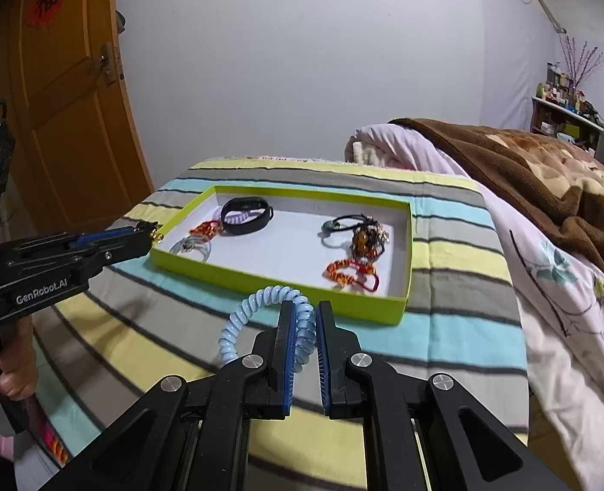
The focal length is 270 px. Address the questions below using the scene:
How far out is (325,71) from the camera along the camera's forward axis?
1.123m

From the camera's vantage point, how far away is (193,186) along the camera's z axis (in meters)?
0.460

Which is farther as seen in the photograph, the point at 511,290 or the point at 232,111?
the point at 232,111

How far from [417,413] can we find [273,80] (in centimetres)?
138.0

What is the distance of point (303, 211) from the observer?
344 millimetres

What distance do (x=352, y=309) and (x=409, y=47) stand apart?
4.987 feet

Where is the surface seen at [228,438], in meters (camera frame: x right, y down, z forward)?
(-0.017, 0.043, 0.046)

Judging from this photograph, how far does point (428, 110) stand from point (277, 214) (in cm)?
145.0

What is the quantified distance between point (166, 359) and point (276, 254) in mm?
156

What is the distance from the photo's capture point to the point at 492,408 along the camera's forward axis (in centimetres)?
12.6

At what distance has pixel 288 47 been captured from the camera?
1.020m

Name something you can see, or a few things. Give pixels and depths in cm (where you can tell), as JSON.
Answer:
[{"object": "pink floral quilt", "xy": [563, 280]}, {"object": "pale blue coil hair tie", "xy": [258, 298]}, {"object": "wooden door", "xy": [68, 96]}, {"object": "tray", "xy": [261, 277], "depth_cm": 21.5}]

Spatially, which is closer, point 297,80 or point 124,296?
point 124,296

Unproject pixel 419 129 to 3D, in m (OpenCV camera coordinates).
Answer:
(0.314, -0.310, 0.613)

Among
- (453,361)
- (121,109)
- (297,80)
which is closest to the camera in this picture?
(453,361)

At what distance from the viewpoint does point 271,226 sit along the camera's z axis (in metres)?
0.327

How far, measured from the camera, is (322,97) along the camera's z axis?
3.959 ft

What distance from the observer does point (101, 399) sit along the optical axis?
0.492 ft
